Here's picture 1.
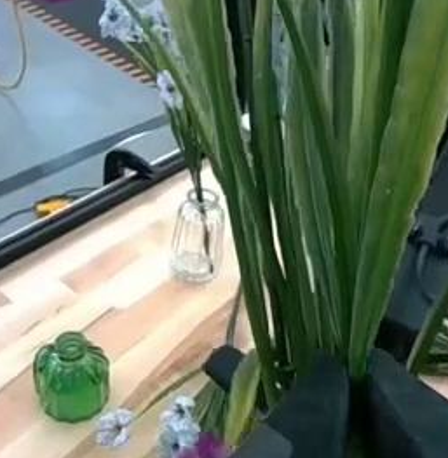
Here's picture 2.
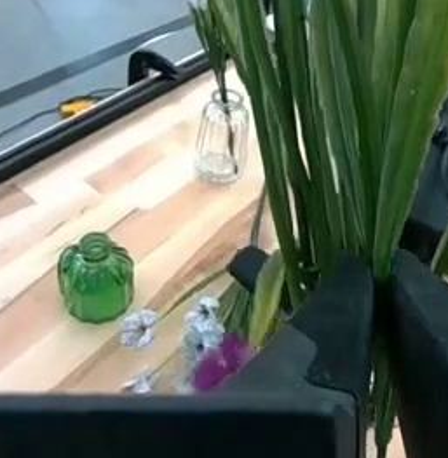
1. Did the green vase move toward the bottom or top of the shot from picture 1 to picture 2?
top
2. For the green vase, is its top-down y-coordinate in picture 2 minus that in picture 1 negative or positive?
negative
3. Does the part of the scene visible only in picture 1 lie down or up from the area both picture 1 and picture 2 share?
up
